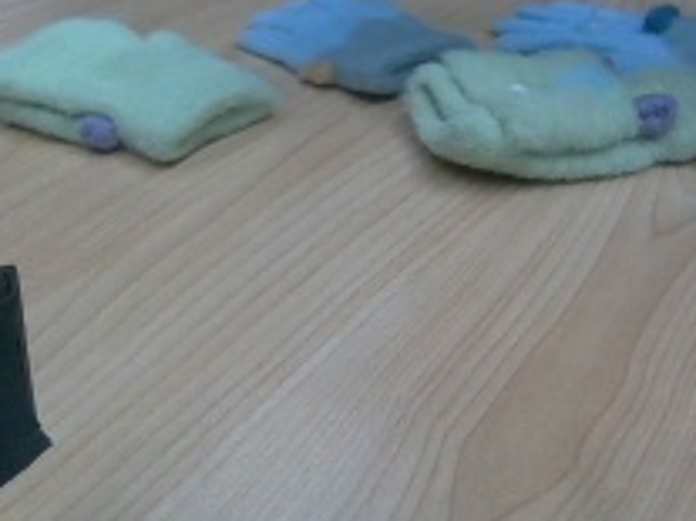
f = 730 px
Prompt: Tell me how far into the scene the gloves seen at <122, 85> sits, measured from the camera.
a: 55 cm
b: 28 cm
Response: b

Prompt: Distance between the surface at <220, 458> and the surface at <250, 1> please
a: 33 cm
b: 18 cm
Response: a

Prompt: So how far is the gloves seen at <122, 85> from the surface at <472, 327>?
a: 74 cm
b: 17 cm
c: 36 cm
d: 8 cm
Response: b

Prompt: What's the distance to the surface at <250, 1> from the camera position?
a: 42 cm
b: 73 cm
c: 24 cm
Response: a

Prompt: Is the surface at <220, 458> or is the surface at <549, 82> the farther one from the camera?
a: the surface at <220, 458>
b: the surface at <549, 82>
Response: b

